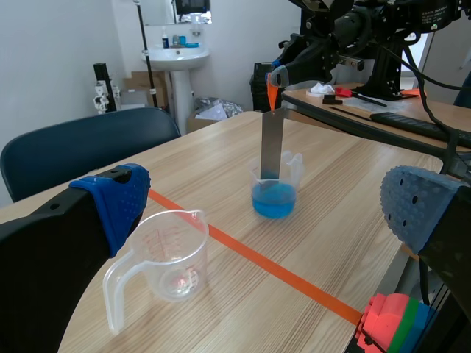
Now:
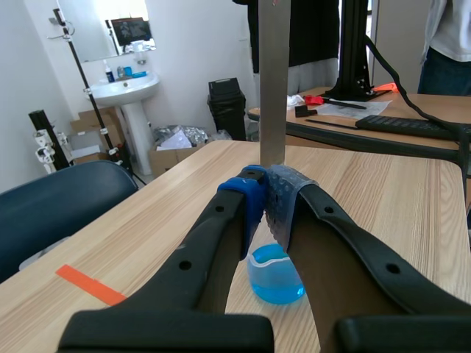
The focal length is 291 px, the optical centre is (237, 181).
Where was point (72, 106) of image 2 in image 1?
[127, 64]
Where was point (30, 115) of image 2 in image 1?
[94, 65]
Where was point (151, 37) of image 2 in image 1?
[209, 9]
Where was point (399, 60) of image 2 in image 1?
[448, 71]
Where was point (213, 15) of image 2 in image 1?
out of view
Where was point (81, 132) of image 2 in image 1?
[131, 90]
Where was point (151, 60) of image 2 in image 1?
[205, 33]
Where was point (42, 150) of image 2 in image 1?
[99, 98]
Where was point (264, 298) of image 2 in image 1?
[260, 212]
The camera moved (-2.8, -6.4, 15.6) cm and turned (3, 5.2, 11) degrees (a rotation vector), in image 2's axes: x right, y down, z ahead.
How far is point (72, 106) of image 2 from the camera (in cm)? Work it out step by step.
Same point in image 1: (127, 64)
Lens distortion: small
Without the rotation = (127, 64) rotated by (-3, -5.2, -11) degrees = (78, 103)
Parallax in x = 78 - 72 = 6 px, too small to triangulate
Depth by eye ~ 235.1 cm
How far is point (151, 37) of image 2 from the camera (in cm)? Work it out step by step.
Same point in image 1: (209, 9)
Lens distortion: small
Without the rotation = (209, 9) rotated by (-3, -5.2, -11) degrees = (153, 37)
Parallax in x = 153 - 151 = 2 px, too small to triangulate
Depth by eye ~ 240.2 cm
